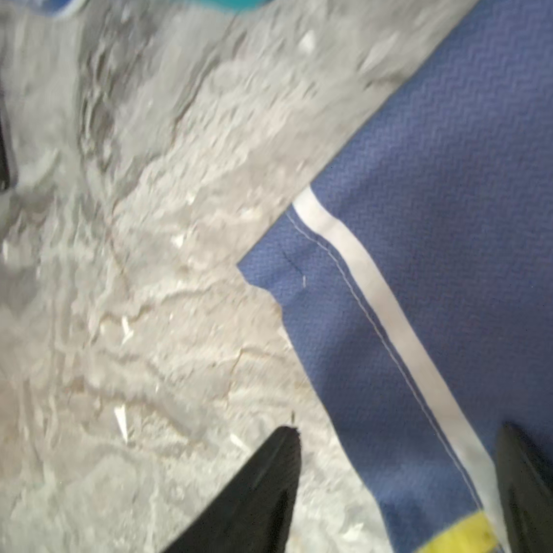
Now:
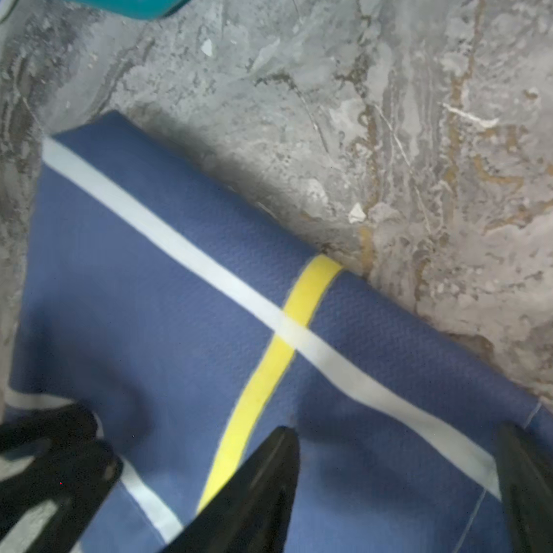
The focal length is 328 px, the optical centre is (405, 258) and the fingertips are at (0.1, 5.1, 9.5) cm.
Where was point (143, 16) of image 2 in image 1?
[238, 6]
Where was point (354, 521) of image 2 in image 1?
out of view
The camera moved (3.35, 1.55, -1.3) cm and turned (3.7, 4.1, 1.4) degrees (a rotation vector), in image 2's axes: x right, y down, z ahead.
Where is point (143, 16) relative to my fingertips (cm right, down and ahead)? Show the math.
Same point in image 1: (238, 6)
Lens distortion: small
Corrected for the turn = (238, 6) rotated by (-3.7, -4.1, -1.4) degrees = (210, 33)
Shift in x = 210 − 143 = 67 px
Pixels from centre = 210 − 405 = -195 px
Depth = (focal length × move right − pixels from centre × move ahead) ÷ shift = (328 × 3.35 − (-195) × (-1.3)) ÷ 67 = (1098.8 − 253.5) ÷ 67 = 845.3 ÷ 67 = 12.6 cm
Right of the camera ≈ -10.1 cm
Down from the camera ≈ -8.7 cm
From the fingertips = (right, down, depth) − fingertips = (-10.1, -8.7, 12.6) − (0.1, 5.1, 9.5) = (-10.2, -13.8, 3.1) cm
Would the fingertips close on that exact spot? no
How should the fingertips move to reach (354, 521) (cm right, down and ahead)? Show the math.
Same point in image 1: out of view, so can't triangulate
Depth ≈ 10.8 cm
Right of the camera ≈ -1.7 cm
Down from the camera ≈ 8.1 cm
From the fingertips = (right, down, depth) − fingertips = (-1.7, 8.1, 10.8) − (0.1, 5.1, 9.5) = (-1.8, 3.0, 1.3) cm
Would the fingertips close on that exact spot? no
